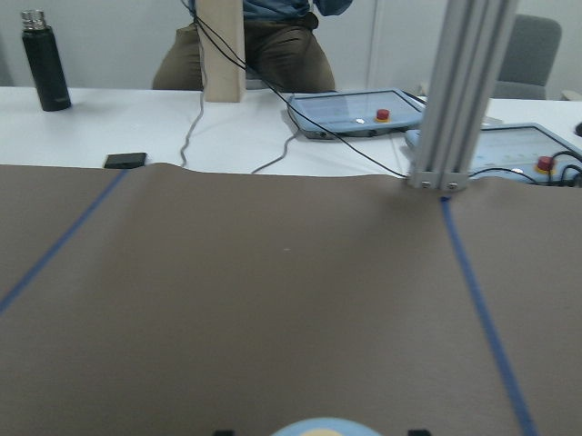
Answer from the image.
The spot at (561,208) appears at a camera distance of 477 mm.
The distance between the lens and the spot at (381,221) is 463 mm.
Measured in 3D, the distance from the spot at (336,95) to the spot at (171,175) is 497 mm.
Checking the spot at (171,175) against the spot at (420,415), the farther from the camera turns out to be the spot at (171,175).
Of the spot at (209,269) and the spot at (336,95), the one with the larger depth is the spot at (336,95).
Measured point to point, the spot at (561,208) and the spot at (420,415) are 332 mm apart.
